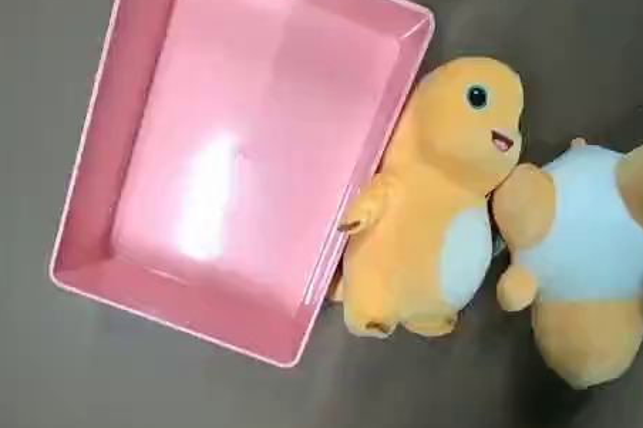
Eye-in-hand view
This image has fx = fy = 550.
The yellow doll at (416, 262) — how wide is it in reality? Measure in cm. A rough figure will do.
11 centimeters.

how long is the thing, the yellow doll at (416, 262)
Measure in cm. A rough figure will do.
23 centimeters.

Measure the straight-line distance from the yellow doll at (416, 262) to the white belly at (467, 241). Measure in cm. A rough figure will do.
5 centimeters.

